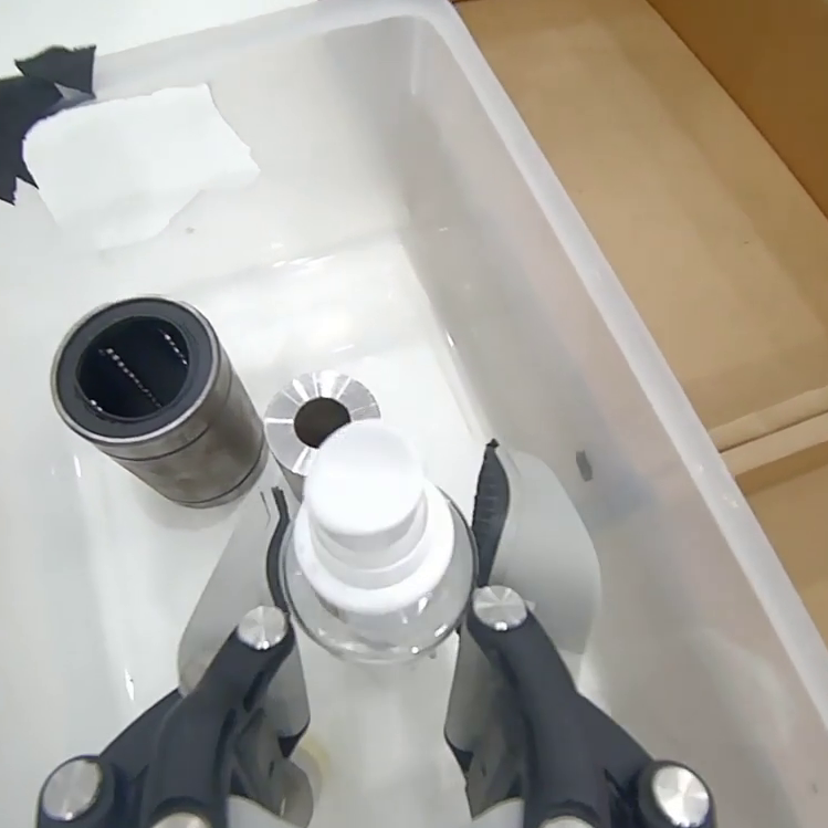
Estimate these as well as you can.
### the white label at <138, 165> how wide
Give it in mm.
45 mm

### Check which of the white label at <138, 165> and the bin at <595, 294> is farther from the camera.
the white label

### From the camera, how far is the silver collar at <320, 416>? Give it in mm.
176 mm

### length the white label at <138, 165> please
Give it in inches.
2.8 in

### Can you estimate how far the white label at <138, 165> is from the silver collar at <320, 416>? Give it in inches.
4.4 in

